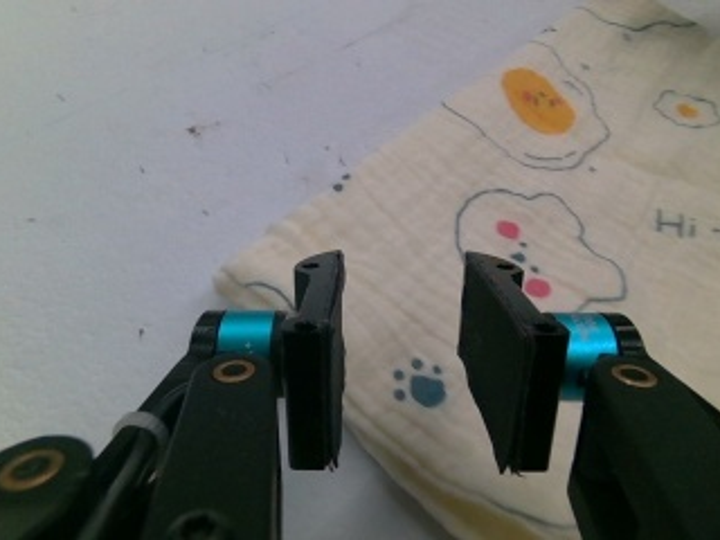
Q: Straight-line distance, the cloth at pixel x=599, y=203 to the spot at x=493, y=478? A rough figure will do. Tell me briefly.
A: It's about 13 cm.
Q: Straight-line distance, the spot at x=343, y=505 to the spot at x=327, y=122? A rough figure will do. Tell me briefly.
A: It's about 15 cm.
Q: Straight-line distance, the spot at x=376, y=487 to the spot at x=682, y=75? A rough figure will do. Tell me briefly.
A: It's about 25 cm.
Q: Straight-line distance, the spot at x=482, y=397 to the spot at x=102, y=325? A rough figure will do. Tell me briefly.
A: It's about 11 cm.
Q: For this image, determine the depth of the cloth at pixel x=599, y=203. A rough figure will do. Tell me briefly.
A: It's about 19 cm away.
Q: For this photo, is the spot at x=327, y=122 or the spot at x=376, y=487 closer to the camera? Tell me briefly.
A: The spot at x=376, y=487, it seems.
